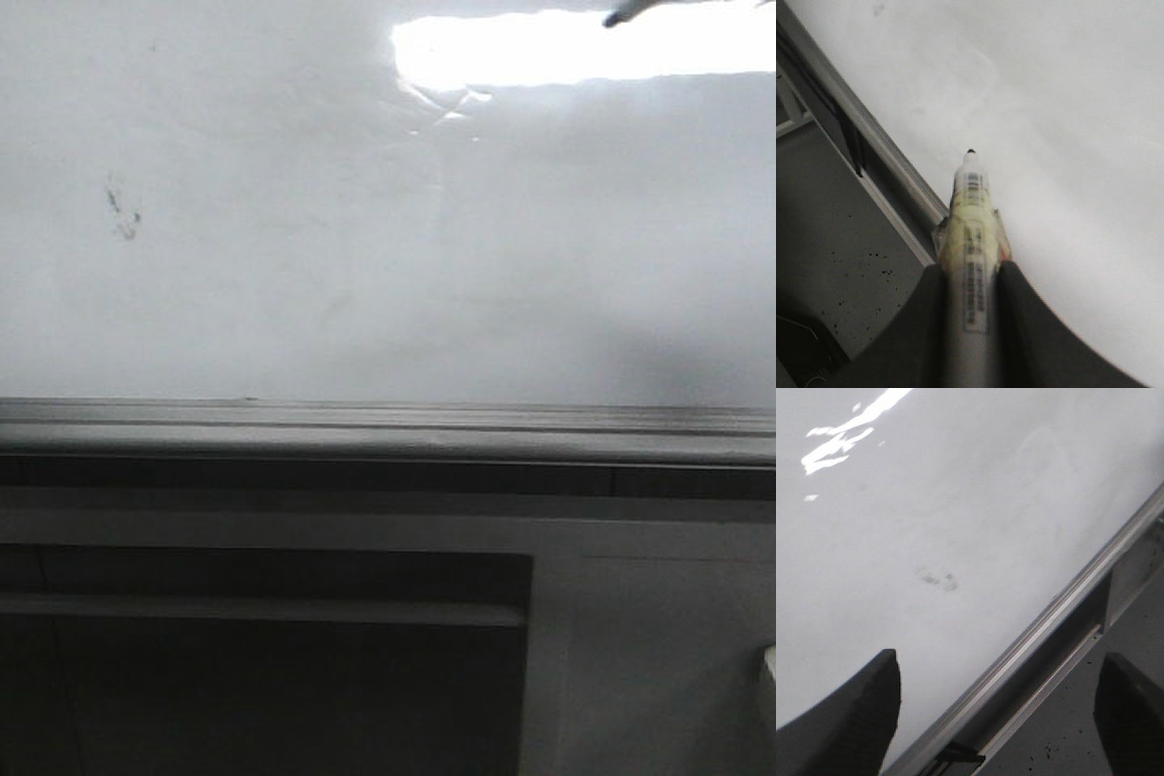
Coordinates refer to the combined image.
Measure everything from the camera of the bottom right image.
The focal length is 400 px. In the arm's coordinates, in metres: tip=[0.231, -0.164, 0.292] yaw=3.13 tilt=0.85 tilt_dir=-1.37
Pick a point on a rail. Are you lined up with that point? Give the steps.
Rail: at (1080, 591)
Spot straight below the gripper: (1077, 761)
Gap right in the image ≈ 0.028 m
Gap up in the image ≈ 0.104 m
Image right, in the arm's axes = (cos(yaw), sin(yaw)) = (cos(3.13), sin(3.13)) = (-1.000, 0.012)
Image up, in the arm's axes = (-sin(yaw), cos(yaw)) = (-0.012, -1.000)
Move = gap right × image right + gap up × image up = 0.028 × (-1.000, 0.012) + 0.104 × (-0.012, -1.000) = (-0.029, -0.104) m
Goal = tip + move = (0.231, -0.164) + (-0.029, -0.104) = (0.202, -0.268) m
Distance to move = √((-0.029)² + (-0.104)²) = 0.108 m
Lined up (within 0.02 m)? 0.108 ≥ 0.02, so no
